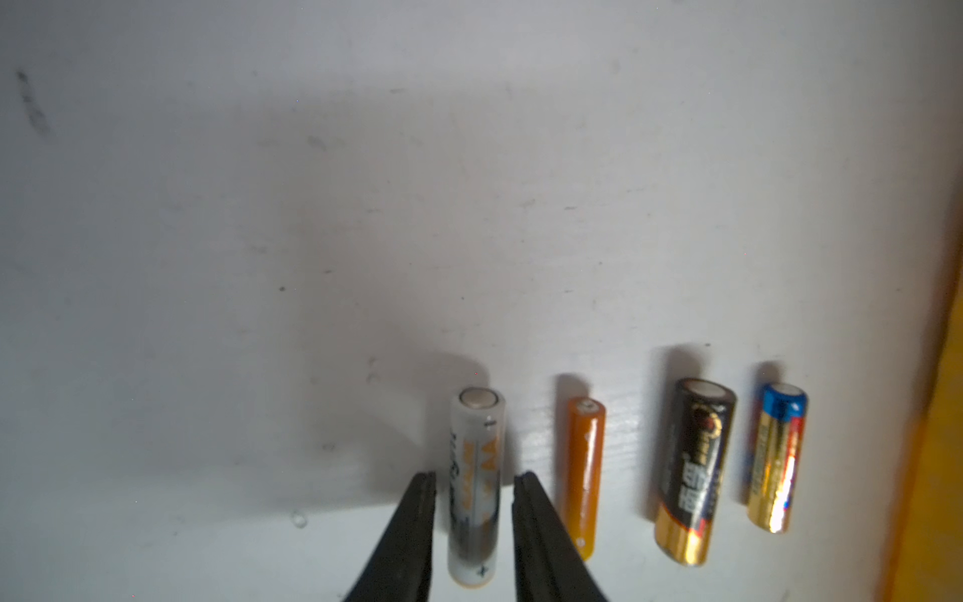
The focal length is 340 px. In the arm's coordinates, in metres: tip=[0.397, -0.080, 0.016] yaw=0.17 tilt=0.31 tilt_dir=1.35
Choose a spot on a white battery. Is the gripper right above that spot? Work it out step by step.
White battery: at (475, 444)
Going straight down, the gripper lands at: (477, 485)
Offset right in the picture ≈ -0.002 m
Offset up in the picture ≈ 0.020 m
Picture right, in the arm's axes = (cos(yaw), sin(yaw)) = (cos(0.17), sin(0.17)) = (0.986, 0.169)
Picture up, in the arm's axes = (-sin(yaw), cos(yaw)) = (-0.169, 0.986)
Move = offset right · picture right + offset up · picture up = -0.002 · (0.986, 0.169) + 0.020 · (-0.169, 0.986) = (-0.005, 0.019) m
Goal = tip + move = (0.397, -0.080) + (-0.005, 0.019) = (0.392, -0.061) m
Distance to move = √((-0.005)² + 0.019²) = 0.01965 m
Lined up (within 0.02 m)? 0.01965 < 0.02, so yes
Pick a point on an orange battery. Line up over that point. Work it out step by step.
Orange battery: at (586, 468)
Going straight down, the gripper lands at: (477, 485)
Offset right in the picture ≈ 0.029 m
Offset up in the picture ≈ 0.006 m
Picture right, in the arm's axes = (cos(yaw), sin(yaw)) = (cos(0.17), sin(0.17)) = (0.986, 0.169)
Picture up, in the arm's axes = (-sin(yaw), cos(yaw)) = (-0.169, 0.986)
Move = offset right · picture right + offset up · picture up = 0.029 · (0.986, 0.169) + 0.006 · (-0.169, 0.986) = (0.028, 0.011) m
Goal = tip + move = (0.397, -0.080) + (0.028, 0.011) = (0.425, -0.069) m
Distance to move = √(0.028² + 0.011²) = 0.030 m
Lined up before the move (within 0.02 m)? 0.030 ≥ 0.02, so no
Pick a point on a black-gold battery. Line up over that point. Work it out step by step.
Black-gold battery: at (693, 468)
Going straight down, the gripper lands at: (477, 485)
Offset right in the picture ≈ 0.059 m
Offset up in the picture ≈ 0.006 m
Picture right, in the arm's axes = (cos(yaw), sin(yaw)) = (cos(0.17), sin(0.17)) = (0.986, 0.169)
Picture up, in the arm's axes = (-sin(yaw), cos(yaw)) = (-0.169, 0.986)
Move = offset right · picture right + offset up · picture up = 0.059 · (0.986, 0.169) + 0.006 · (-0.169, 0.986) = (0.057, 0.016) m
Goal = tip + move = (0.397, -0.080) + (0.057, 0.016) = (0.454, -0.064) m
Distance to move = √(0.057² + 0.016²) = 0.059 m
Lined up before the move (within 0.02 m)? 0.059 ≥ 0.02, so no
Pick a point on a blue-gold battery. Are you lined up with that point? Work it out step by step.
Blue-gold battery: at (776, 458)
Going straight down, the gripper lands at: (477, 485)
Offset right in the picture ≈ 0.088 m
Offset up in the picture ≈ 0.004 m
Picture right, in the arm's axes = (cos(yaw), sin(yaw)) = (cos(0.17), sin(0.17)) = (0.986, 0.169)
Picture up, in the arm's axes = (-sin(yaw), cos(yaw)) = (-0.169, 0.986)
Move = offset right · picture right + offset up · picture up = 0.088 · (0.986, 0.169) + 0.004 · (-0.169, 0.986) = (0.086, 0.019) m
Goal = tip + move = (0.397, -0.080) + (0.086, 0.019) = (0.483, -0.061) m
Distance to move = √(0.086² + 0.019²) = 0.088 m
Lined up (within 0.02 m)? 0.088 ≥ 0.02, so no
